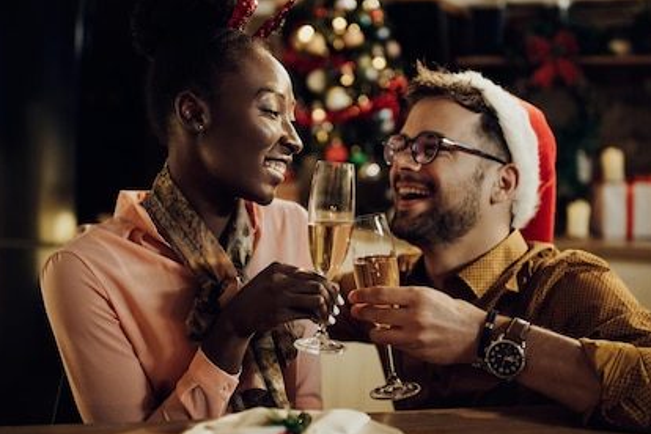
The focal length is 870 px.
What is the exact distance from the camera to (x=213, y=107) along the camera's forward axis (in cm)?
151

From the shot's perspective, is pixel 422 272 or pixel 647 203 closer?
pixel 422 272

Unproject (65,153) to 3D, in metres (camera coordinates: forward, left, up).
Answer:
(3.65, 1.09, 0.27)

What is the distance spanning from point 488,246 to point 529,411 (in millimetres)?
482

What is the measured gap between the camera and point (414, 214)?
5.70 feet

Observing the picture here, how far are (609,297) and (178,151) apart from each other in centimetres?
81

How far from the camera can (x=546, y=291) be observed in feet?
5.22

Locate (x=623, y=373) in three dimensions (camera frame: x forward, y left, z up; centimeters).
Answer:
(129, -45, -23)

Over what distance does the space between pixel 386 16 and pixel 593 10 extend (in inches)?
38.0

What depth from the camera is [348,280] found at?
1.90 m

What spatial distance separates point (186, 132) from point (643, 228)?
2.48m

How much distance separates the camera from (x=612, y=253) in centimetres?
319

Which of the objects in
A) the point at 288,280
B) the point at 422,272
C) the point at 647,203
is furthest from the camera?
the point at 647,203

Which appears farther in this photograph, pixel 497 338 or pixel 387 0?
pixel 387 0

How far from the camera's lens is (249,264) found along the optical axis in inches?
63.3

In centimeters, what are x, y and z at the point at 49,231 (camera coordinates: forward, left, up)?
(366, 116, -6)

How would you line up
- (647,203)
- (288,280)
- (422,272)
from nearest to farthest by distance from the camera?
(288,280) < (422,272) < (647,203)

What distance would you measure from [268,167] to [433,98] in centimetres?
47

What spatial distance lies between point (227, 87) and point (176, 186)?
8.1 inches

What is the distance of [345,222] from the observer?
141cm

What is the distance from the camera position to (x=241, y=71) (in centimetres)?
150

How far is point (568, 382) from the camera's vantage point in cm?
133

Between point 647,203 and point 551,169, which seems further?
point 647,203
